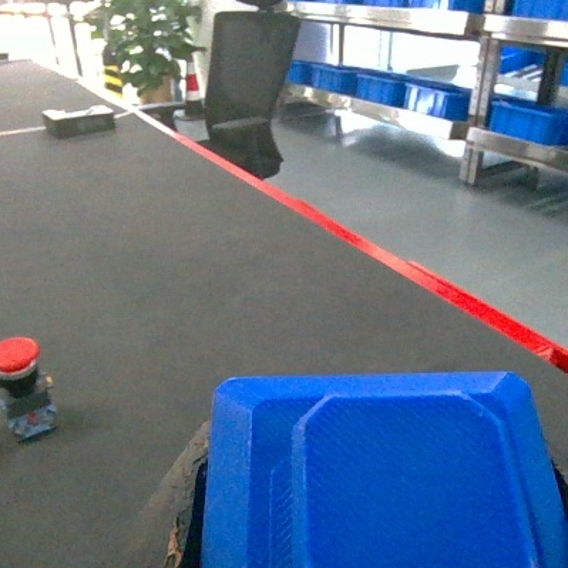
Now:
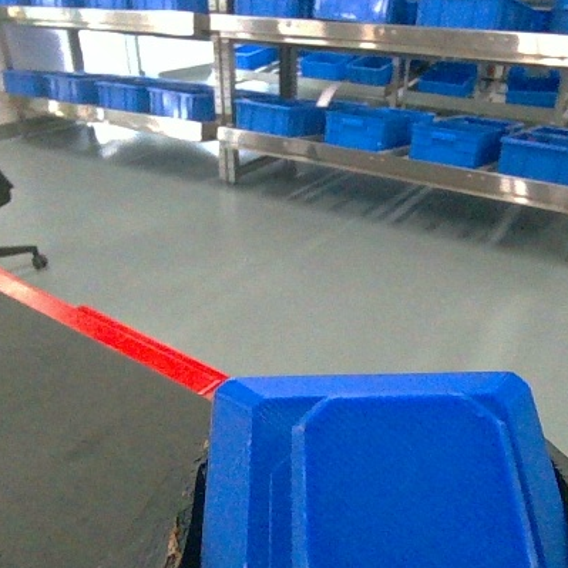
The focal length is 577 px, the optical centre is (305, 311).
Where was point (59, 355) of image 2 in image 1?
[405, 303]
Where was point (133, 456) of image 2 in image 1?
hidden
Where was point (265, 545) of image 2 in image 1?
on the gripper
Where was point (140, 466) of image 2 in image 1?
hidden
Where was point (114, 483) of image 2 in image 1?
hidden
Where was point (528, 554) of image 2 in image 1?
on the gripper
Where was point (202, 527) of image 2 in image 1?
on the gripper
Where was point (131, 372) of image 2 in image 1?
[473, 330]
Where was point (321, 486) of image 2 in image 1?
on the gripper
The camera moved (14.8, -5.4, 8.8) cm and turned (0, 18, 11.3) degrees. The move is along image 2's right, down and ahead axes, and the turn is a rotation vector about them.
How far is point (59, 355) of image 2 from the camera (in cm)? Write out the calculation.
In image 1: (405, 303)
Lens distortion: small
With the camera's turn undone = (405, 303) rotated by (0, -18, -11.3) degrees = (220, 302)
Shift in x = 220 - 59 = 161 px
Pixels from centre = 220 - 305 = -85 px
Depth = (focal length * move right - pixels from centre * move ahead) / shift = (577 * 14.8 - (-85) * 8.8) / 161 = (8539.6 - (-748)) / 161 = 9287.6 / 161 = 57.7 cm
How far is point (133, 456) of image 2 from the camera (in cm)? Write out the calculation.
In image 1: hidden, so can't triangulate
Depth ~ 45.5 cm
